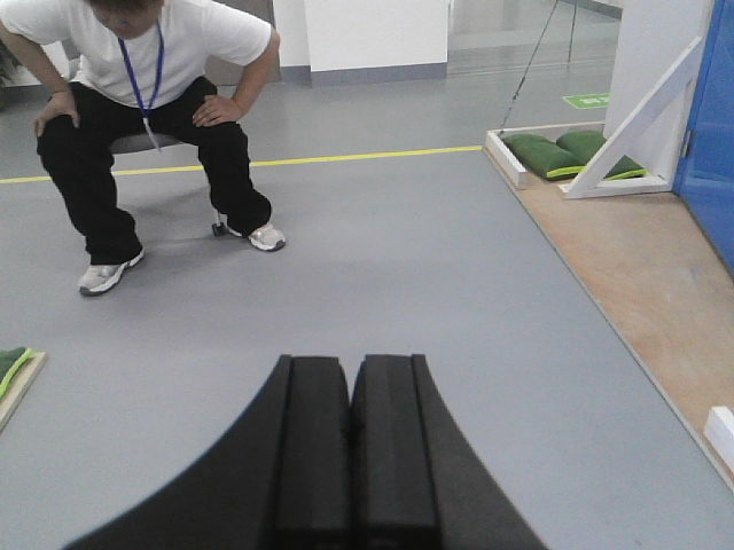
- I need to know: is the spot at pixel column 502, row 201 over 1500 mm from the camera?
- yes
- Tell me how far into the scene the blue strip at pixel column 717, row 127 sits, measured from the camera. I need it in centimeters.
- Looks like 182 cm.
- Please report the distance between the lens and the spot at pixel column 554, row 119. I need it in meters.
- Roughly 3.09 m.
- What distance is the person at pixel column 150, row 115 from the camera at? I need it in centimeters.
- Estimated at 178 cm.
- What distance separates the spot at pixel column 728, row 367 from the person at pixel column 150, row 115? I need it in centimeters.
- Just about 172 cm.
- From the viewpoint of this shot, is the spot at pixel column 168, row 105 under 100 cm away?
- no
